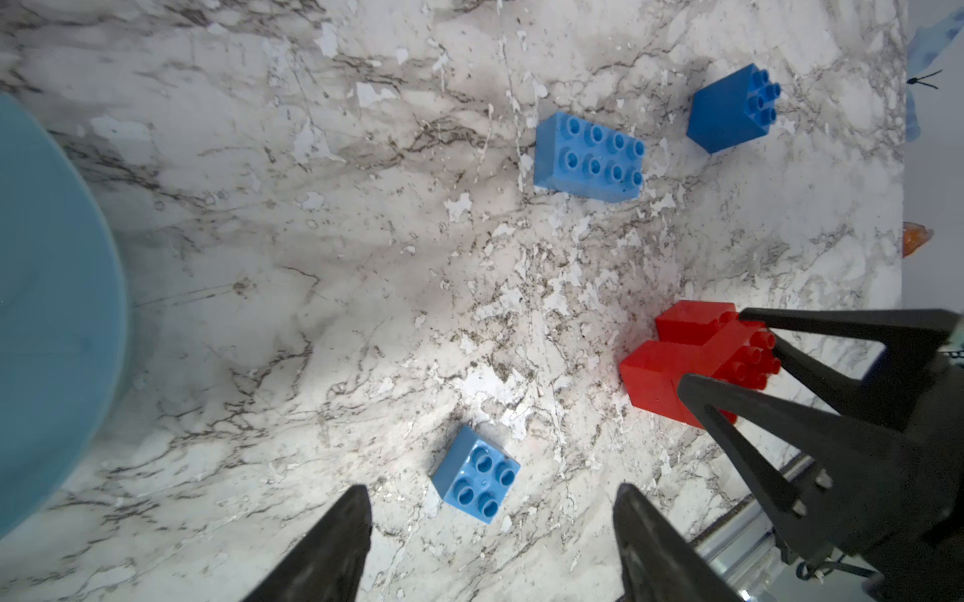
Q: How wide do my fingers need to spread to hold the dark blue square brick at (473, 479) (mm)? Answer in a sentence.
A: The dark blue square brick at (473, 479) is approximately 36 mm in width.
